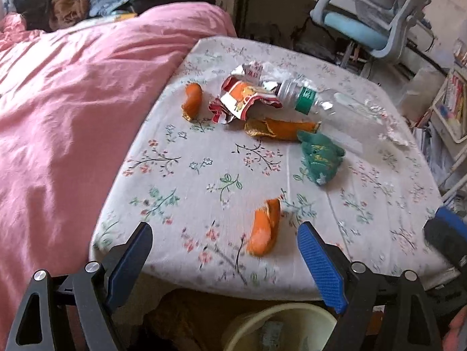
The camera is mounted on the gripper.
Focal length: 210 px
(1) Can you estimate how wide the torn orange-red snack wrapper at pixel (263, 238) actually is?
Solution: about 2 centimeters
